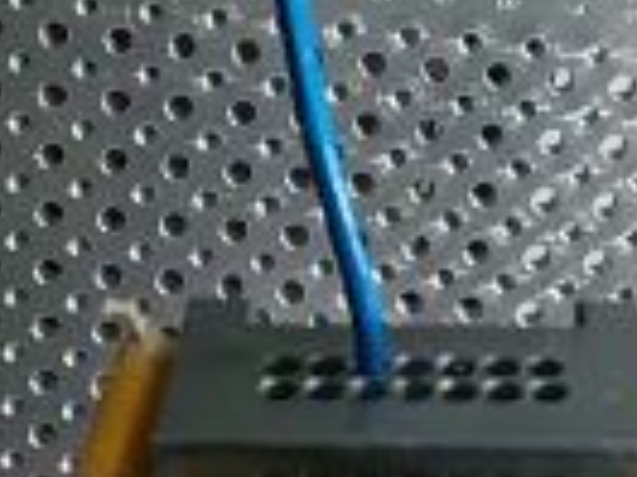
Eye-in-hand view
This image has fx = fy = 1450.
Seen from the camera, point (x=69, y=55) lies at a depth of 46 cm.
The 3D distance between point (x=69, y=55) and point (x=427, y=7) comes to 11 cm.
The distance separating point (x=499, y=156) and point (x=316, y=209) is roughly 6 cm.
A straight line from point (x=31, y=26) to point (x=441, y=45) would be 13 cm long.
The distance between the lens and point (x=316, y=209) is 47 cm.
Point (x=571, y=161) lies at roughly 46 cm from the camera.
